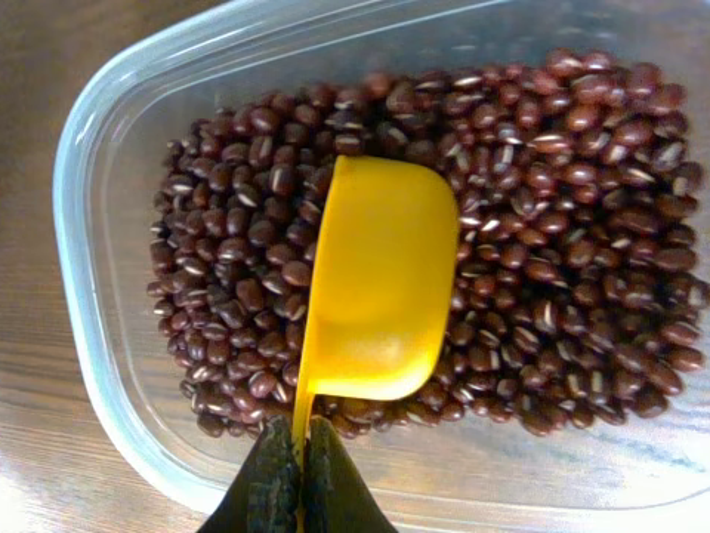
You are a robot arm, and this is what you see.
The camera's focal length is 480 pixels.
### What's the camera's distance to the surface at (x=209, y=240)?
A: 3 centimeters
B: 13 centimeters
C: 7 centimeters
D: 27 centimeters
B

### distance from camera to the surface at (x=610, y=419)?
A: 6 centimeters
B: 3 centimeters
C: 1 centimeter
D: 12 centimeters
D

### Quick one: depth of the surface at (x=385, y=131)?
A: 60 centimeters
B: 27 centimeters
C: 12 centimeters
C

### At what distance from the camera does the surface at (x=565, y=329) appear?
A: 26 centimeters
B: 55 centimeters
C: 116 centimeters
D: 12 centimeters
D

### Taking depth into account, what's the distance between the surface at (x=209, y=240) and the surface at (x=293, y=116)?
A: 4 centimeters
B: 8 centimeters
A

